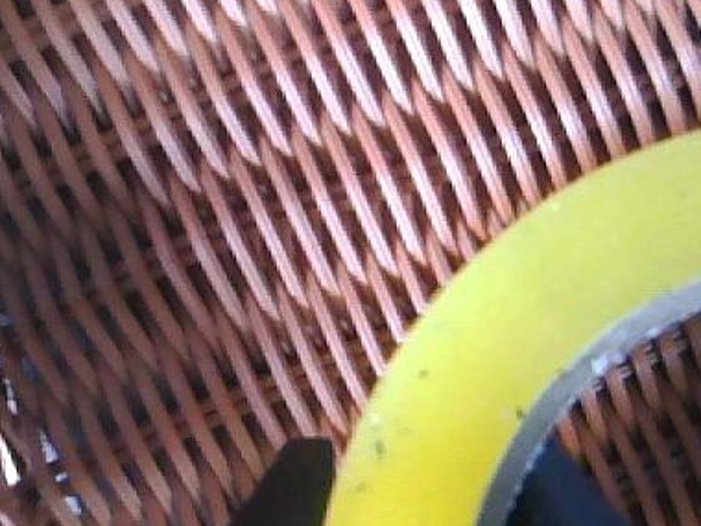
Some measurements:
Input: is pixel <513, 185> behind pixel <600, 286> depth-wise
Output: Yes
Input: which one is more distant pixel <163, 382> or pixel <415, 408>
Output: Pixel <163, 382>
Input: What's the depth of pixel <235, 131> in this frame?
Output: 6.4 inches
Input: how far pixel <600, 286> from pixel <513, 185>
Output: 2.8 inches
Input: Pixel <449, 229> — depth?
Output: 6.3 inches
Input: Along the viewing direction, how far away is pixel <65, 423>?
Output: 6.8 inches
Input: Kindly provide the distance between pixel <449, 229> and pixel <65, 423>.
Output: 3.1 inches
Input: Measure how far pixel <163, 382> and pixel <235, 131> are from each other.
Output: 1.9 inches
